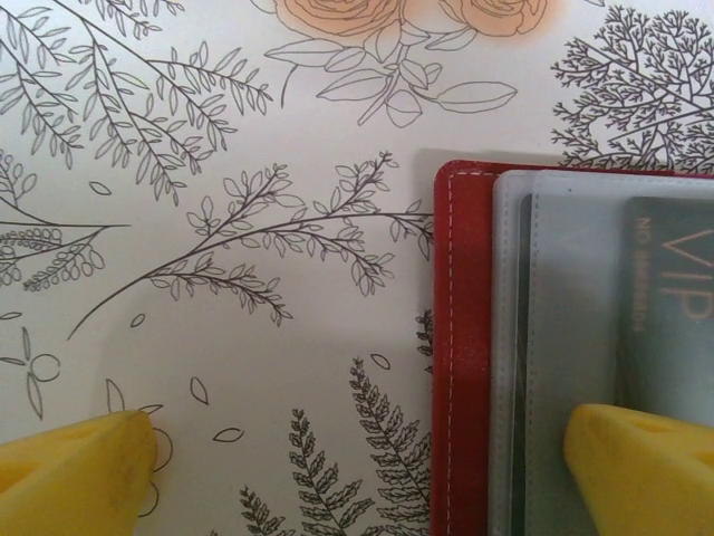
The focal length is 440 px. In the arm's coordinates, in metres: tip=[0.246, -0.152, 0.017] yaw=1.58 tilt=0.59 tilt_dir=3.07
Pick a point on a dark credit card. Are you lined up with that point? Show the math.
Dark credit card: pixel (665, 351)
Where the gripper would land: (367, 420)
Error right in the picture ~ 0.064 m
Error up in the picture ~ 0.015 m
Picture right, in the arm's axes = (cos(yaw), sin(yaw)) = (cos(1.58), sin(1.58)) = (-0.009, 1.000)
Picture up, in the arm's axes = (-sin(yaw), cos(yaw)) = (-1.000, -0.009)
Move = error right * picture right + error up * picture up = 0.064 * (-0.009, 1.000) + 0.015 * (-1.000, -0.009) = (-0.016, 0.064) m
Target = tip + move = (0.246, -0.152) + (-0.016, 0.064) = (0.230, -0.088) m
Distance to move = sqrt((-0.016)**2 + 0.064**2) = 0.066 m
Lined up (within 0.02 m)? 0.066 >= 0.02, so no
